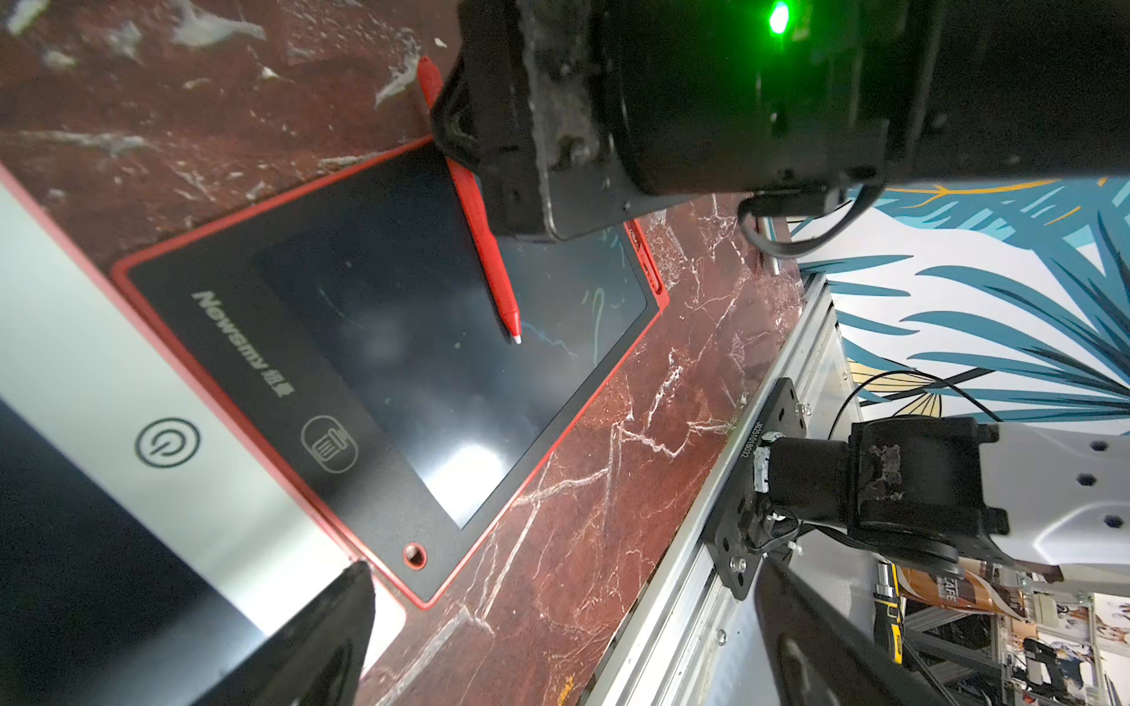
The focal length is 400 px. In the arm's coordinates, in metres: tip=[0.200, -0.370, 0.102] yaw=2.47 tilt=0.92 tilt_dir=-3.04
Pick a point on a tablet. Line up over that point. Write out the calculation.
Tablet: pixel (319, 302)
Going straight down, the gripper lands at: (421, 509)
Error right in the picture ≈ -0.039 m
Error up in the picture ≈ 0.071 m
Picture right, in the arm's axes = (cos(yaw), sin(yaw)) = (cos(2.47), sin(2.47)) = (-0.783, 0.622)
Picture up, in the arm's axes = (-sin(yaw), cos(yaw)) = (-0.622, -0.783)
Move = error right * picture right + error up * picture up = -0.039 * (-0.783, 0.622) + 0.071 * (-0.622, -0.783) = (-0.014, -0.080) m
New position = tip + move = (0.200, -0.370) + (-0.014, -0.080) = (0.186, -0.450) m
Length of the move = sqrt((-0.014)^2 + (-0.080)^2) = 0.081 m
Lined up to begin with (within 0.02 m)? 0.081 >= 0.02, so no
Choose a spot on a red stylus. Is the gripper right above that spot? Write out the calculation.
Red stylus: pixel (429, 77)
Going straight down, the gripper lands at: (421, 509)
Error right in the picture ≈ -0.003 m
Error up in the picture ≈ 0.171 m
Picture right, in the arm's axes = (cos(yaw), sin(yaw)) = (cos(2.47), sin(2.47)) = (-0.783, 0.622)
Picture up, in the arm's axes = (-sin(yaw), cos(yaw)) = (-0.622, -0.783)
Move = error right * picture right + error up * picture up = -0.003 * (-0.783, 0.622) + 0.171 * (-0.622, -0.783) = (-0.104, -0.136) m
New position = tip + move = (0.200, -0.370) + (-0.104, -0.136) = (0.096, -0.506) m
Length of the move = sqrt((-0.104)^2 + (-0.136)^2) = 0.171 m
Lined up (within 0.02 m)? 0.171 >= 0.02, so no
